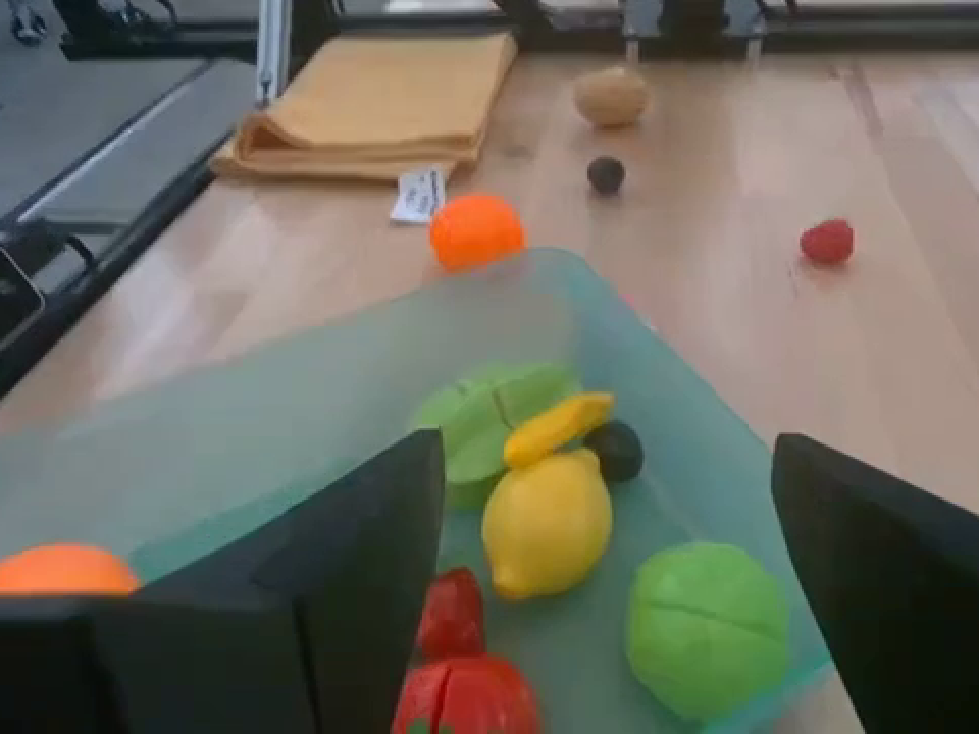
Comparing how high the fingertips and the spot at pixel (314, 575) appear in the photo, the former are higher.
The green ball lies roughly 9.5 cm from the fingertips.
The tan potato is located 42.9 cm from the end effector's fingertips.
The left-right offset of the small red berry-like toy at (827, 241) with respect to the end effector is 13.9 cm to the right.
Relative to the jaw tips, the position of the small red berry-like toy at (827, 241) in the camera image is higher.
